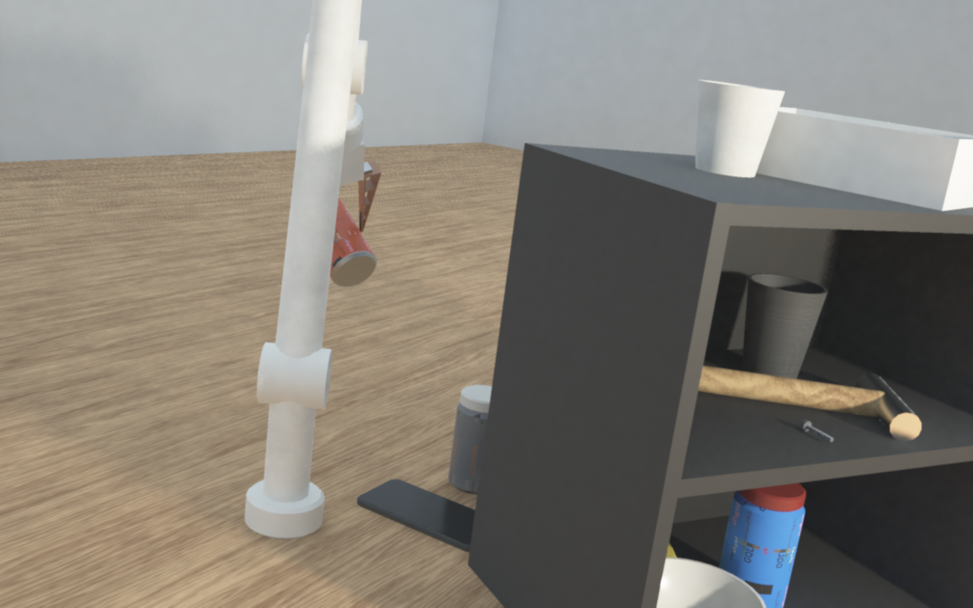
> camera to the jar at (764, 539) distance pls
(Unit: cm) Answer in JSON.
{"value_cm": 94.1}
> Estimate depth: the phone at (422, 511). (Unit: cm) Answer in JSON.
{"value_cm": 110.2}
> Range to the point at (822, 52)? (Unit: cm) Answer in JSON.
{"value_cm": 408.2}
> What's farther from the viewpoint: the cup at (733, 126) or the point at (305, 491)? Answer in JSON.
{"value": "point at (305, 491)"}
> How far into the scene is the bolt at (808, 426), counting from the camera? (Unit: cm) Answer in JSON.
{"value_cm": 87.2}
